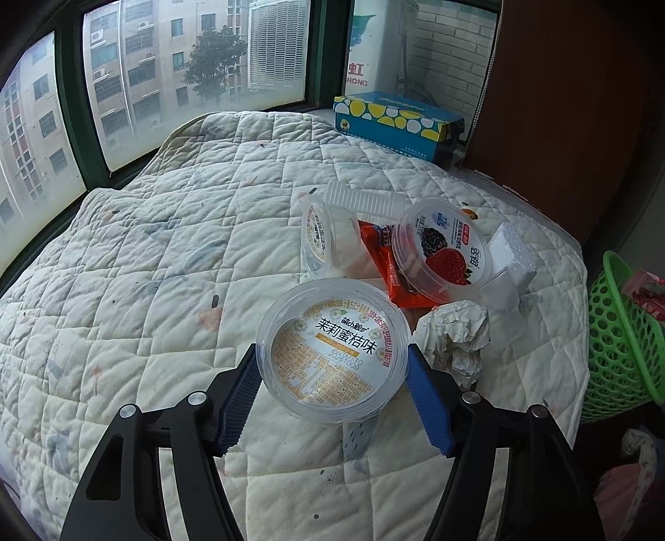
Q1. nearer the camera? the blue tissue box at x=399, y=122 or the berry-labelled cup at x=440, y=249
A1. The berry-labelled cup.

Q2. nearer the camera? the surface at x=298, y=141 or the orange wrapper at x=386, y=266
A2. The orange wrapper at x=386, y=266.

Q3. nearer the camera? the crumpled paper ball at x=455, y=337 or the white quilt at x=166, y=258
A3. The crumpled paper ball.

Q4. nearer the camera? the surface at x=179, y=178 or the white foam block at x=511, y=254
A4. The white foam block at x=511, y=254.

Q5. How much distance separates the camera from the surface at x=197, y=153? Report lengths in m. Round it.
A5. 0.37 m.

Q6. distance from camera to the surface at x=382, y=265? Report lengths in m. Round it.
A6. 0.20 m.

